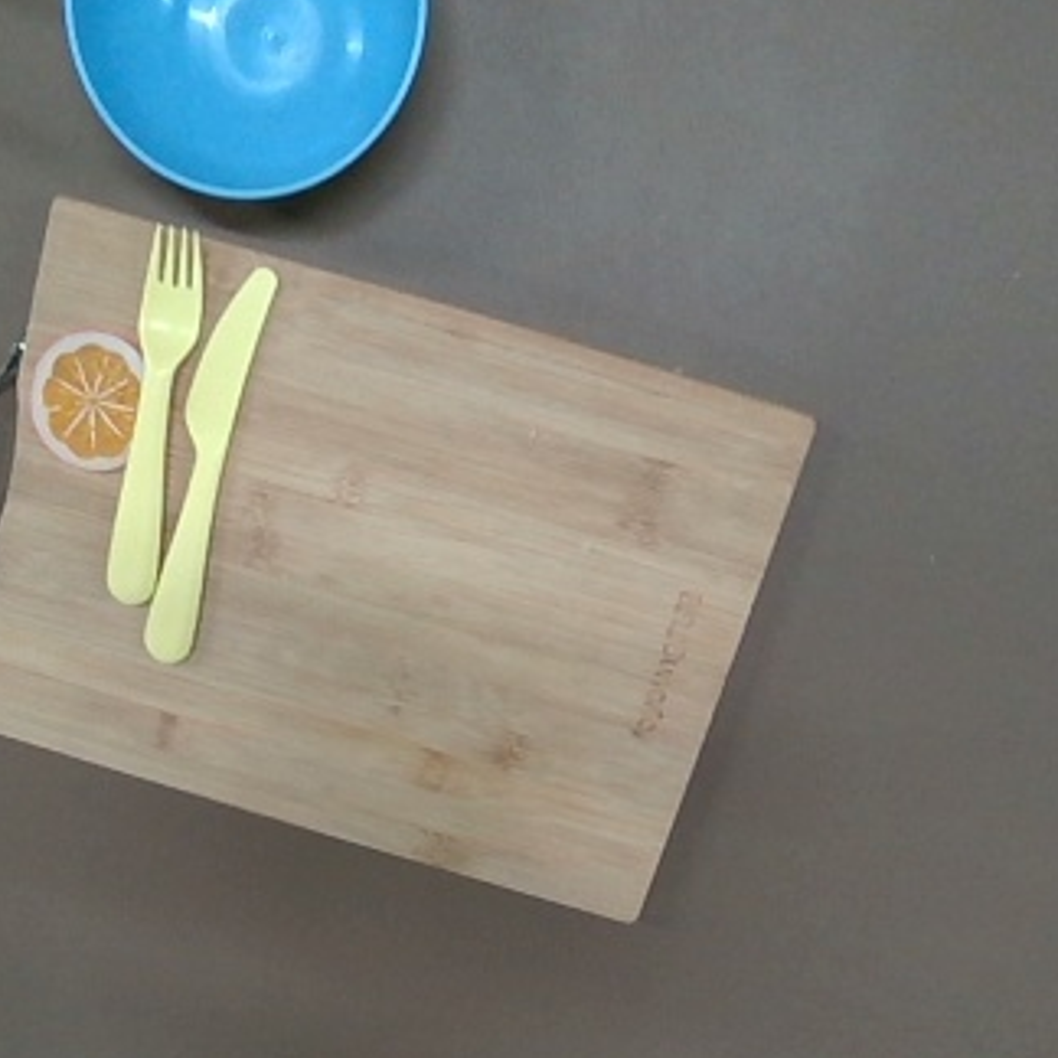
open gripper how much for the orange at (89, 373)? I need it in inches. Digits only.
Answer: 2
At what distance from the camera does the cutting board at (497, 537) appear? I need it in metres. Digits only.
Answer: 0.54
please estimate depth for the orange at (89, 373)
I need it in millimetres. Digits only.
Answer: 535
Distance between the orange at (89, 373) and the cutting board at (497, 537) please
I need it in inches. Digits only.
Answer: 7
